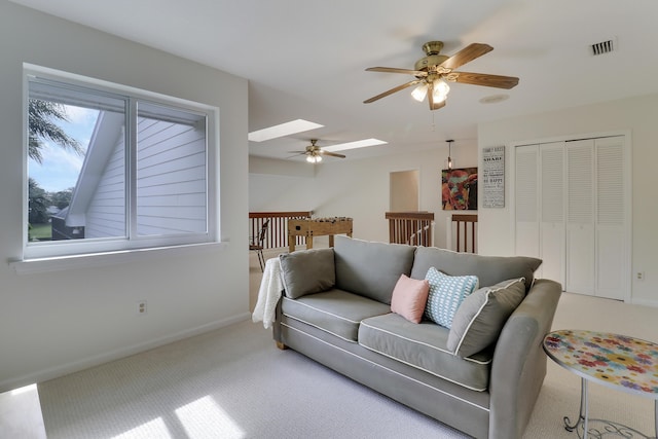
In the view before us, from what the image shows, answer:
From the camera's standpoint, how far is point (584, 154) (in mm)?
4090

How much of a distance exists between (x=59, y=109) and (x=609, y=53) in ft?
14.4

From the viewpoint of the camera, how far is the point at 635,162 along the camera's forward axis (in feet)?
12.5

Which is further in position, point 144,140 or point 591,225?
point 591,225

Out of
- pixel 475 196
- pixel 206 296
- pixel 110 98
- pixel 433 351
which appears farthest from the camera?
pixel 475 196

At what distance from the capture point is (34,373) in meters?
2.11

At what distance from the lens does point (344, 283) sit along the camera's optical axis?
8.96 feet

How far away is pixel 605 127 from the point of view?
3.95m

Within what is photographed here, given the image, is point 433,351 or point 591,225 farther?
point 591,225

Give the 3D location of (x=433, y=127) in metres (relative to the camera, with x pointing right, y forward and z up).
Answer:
(1.74, 5.27, 1.52)

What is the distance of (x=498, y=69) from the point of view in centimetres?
298

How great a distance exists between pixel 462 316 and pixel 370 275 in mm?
1054

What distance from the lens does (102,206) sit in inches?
99.3

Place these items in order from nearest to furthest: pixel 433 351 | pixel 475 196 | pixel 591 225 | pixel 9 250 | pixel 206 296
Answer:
pixel 433 351 < pixel 9 250 < pixel 206 296 < pixel 591 225 < pixel 475 196

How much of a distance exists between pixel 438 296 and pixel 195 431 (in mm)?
1555

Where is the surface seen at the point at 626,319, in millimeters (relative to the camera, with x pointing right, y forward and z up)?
(3093, 3293, -1036)

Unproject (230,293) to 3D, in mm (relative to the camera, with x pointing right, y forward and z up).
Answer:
(-983, 3174, -741)

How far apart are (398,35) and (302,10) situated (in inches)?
29.7

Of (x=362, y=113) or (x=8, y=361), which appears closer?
(x=8, y=361)

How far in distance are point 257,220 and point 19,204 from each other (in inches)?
195

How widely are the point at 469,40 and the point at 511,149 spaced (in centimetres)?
266

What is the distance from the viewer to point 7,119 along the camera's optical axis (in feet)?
6.54

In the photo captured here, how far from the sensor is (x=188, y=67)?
282 centimetres
